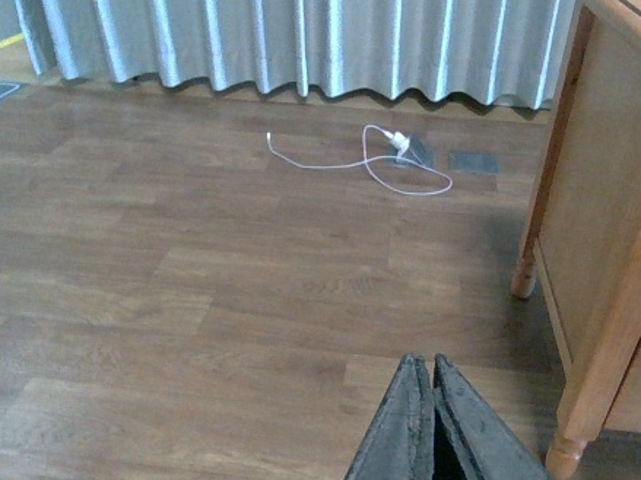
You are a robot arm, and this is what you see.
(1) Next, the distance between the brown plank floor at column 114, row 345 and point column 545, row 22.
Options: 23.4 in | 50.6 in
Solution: 50.6 in
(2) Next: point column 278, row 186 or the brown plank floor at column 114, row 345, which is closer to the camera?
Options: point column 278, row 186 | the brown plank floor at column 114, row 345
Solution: the brown plank floor at column 114, row 345
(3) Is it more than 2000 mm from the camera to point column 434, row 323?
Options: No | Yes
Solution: No
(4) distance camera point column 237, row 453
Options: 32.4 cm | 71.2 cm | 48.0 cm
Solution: 71.2 cm
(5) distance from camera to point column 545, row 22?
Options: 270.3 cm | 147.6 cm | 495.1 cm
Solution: 147.6 cm
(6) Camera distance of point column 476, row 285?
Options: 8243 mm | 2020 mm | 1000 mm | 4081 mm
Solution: 1000 mm
